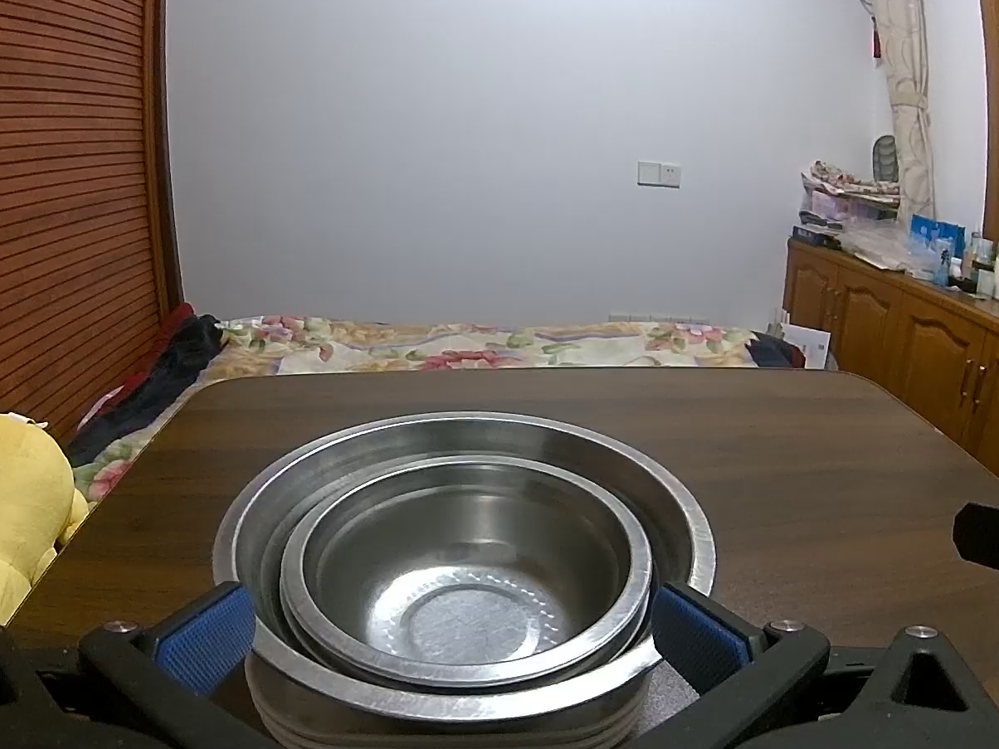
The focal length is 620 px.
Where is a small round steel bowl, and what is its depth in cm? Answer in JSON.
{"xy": [463, 571], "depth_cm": 25.8}
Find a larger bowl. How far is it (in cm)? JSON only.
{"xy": [325, 466], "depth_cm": 25.0}
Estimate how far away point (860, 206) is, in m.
1.707
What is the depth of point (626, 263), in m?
2.107
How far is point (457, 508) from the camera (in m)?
0.263
